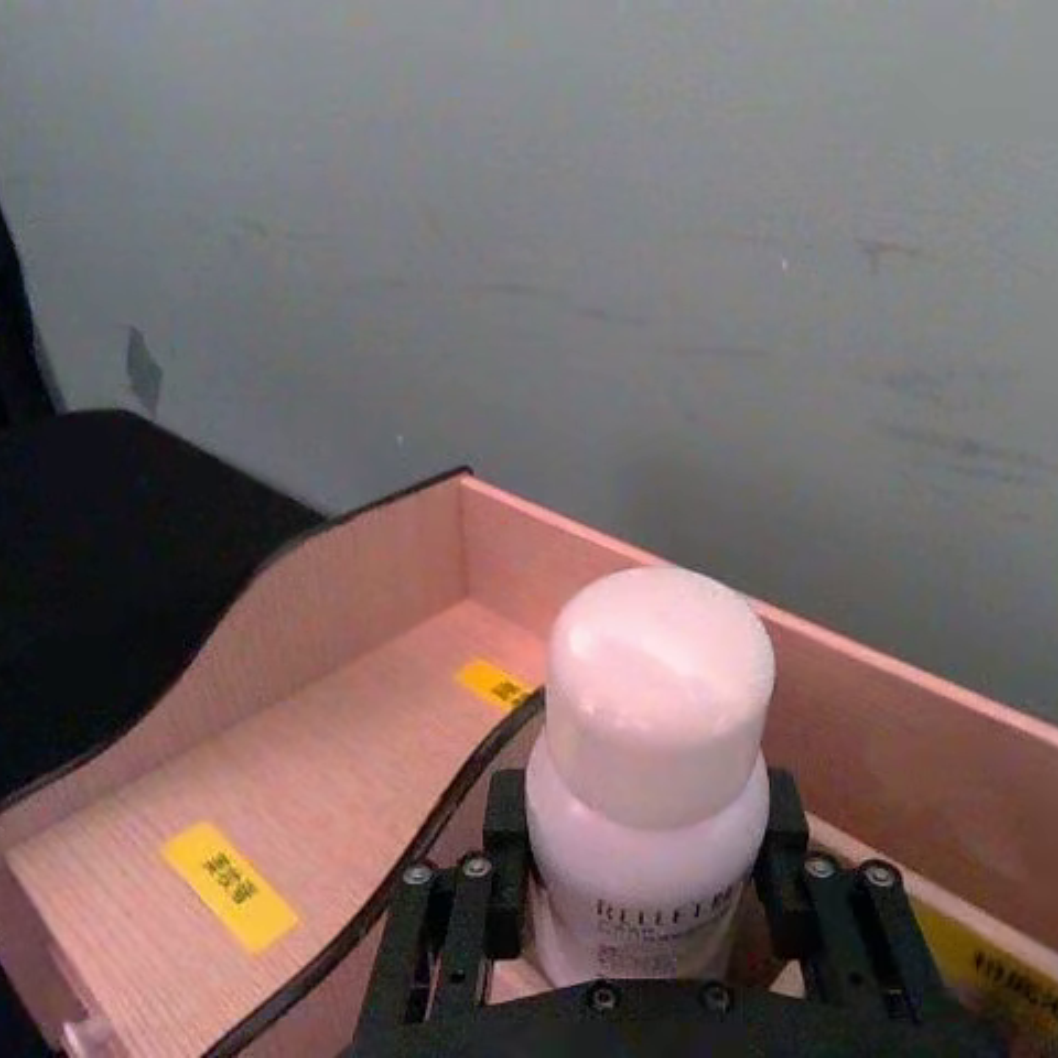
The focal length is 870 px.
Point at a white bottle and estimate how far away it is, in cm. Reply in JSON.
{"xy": [646, 776], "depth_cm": 12.5}
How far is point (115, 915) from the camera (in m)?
0.221
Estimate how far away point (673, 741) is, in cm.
12.2
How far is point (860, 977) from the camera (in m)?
0.122
